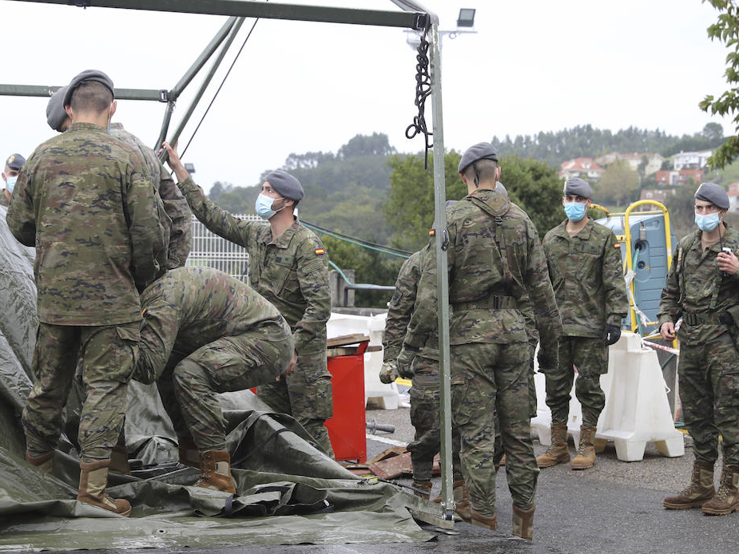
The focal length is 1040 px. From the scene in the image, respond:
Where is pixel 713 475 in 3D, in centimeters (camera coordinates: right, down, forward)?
(232, 134, 693)

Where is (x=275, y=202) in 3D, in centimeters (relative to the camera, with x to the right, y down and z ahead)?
(-67, -54, 755)

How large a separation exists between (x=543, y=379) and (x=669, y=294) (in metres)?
2.30

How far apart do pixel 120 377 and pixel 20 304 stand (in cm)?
137

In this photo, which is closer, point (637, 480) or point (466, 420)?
point (466, 420)

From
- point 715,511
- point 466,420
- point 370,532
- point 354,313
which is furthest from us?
point 354,313

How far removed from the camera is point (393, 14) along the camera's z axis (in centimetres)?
497

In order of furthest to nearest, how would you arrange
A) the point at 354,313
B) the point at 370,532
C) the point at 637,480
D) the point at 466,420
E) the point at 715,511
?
the point at 354,313, the point at 637,480, the point at 715,511, the point at 466,420, the point at 370,532

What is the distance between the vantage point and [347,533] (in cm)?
468

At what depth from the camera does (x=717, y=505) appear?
6619 millimetres

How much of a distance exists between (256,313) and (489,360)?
144cm

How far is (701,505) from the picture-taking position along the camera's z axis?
22.2 ft

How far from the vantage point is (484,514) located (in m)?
5.60

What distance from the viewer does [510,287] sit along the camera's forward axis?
18.9 feet

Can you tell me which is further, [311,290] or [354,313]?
[354,313]

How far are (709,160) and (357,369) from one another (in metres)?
12.1

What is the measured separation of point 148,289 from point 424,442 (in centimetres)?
228

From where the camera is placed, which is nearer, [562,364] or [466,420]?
[466,420]

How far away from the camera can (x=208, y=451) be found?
5712 mm

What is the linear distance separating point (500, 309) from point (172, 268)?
6.10 feet

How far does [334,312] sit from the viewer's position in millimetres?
17817

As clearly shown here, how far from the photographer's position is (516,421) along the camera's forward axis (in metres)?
5.69

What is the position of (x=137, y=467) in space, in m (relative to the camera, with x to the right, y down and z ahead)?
(-1.37, 1.13, 6.28)
